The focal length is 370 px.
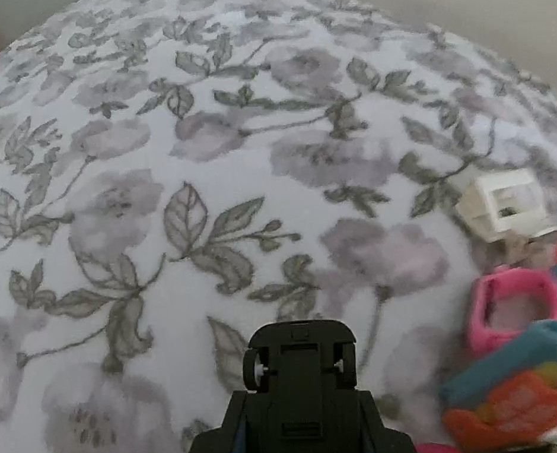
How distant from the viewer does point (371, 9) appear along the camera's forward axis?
37.7cm

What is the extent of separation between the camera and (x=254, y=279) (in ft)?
0.583

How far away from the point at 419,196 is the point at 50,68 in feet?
1.329

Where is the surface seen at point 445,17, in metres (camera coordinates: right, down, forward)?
(0.194, -0.272, 0.365)

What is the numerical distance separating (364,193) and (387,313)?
0.243 feet

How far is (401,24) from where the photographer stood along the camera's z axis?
0.355 meters

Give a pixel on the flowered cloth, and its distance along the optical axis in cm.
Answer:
(120, 211), 20.5 cm

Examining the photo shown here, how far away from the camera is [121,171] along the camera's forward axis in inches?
8.81

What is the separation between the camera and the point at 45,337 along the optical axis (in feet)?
0.527

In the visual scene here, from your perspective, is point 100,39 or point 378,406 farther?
point 100,39

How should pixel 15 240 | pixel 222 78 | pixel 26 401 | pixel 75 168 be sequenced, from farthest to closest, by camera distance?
pixel 222 78, pixel 75 168, pixel 15 240, pixel 26 401

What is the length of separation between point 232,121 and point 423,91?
157mm

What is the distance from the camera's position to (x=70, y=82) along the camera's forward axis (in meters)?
0.303

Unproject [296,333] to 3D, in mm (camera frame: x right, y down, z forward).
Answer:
(5, 31, 103)

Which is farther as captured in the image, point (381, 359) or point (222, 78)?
point (222, 78)

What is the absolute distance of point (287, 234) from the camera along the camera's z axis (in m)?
0.192

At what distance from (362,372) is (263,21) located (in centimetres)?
35.2

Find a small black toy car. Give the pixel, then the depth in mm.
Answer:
(301, 370), 96 mm

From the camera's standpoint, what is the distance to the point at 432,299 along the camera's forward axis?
170mm
